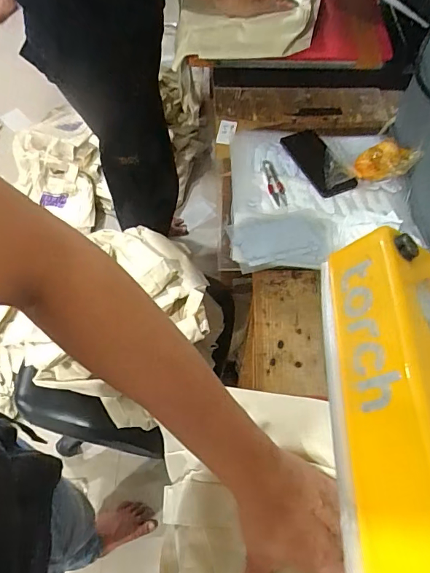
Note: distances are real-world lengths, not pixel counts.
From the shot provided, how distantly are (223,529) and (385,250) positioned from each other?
29.4cm

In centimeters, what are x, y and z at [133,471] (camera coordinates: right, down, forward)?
(-23.9, 54.2, 123.0)

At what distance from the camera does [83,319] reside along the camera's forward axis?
275 millimetres

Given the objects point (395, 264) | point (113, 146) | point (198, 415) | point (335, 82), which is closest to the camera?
point (395, 264)

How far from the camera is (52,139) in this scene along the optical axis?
5.449ft

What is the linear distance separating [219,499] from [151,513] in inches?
36.43

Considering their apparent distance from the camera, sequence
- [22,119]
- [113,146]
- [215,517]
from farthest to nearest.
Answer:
[22,119] > [113,146] > [215,517]

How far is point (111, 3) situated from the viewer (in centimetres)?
77.3

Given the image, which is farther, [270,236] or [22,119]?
[22,119]

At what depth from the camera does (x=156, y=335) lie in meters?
0.29

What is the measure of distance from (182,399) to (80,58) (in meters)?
0.88

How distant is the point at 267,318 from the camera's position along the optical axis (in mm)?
625

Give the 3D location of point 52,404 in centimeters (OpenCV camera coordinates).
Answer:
(-35.2, 25.6, 90.6)

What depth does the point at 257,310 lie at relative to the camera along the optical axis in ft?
2.07

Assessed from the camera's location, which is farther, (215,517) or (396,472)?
(215,517)

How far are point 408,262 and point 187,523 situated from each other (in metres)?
0.30

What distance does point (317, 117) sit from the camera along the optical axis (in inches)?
33.54

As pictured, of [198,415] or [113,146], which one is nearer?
[198,415]

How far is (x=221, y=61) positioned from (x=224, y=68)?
0.102 ft

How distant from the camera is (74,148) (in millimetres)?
1659

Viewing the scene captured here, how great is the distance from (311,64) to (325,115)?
105 millimetres

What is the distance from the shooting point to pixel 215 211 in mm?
1721

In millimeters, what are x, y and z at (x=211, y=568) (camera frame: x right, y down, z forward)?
(-3, 237, 353)
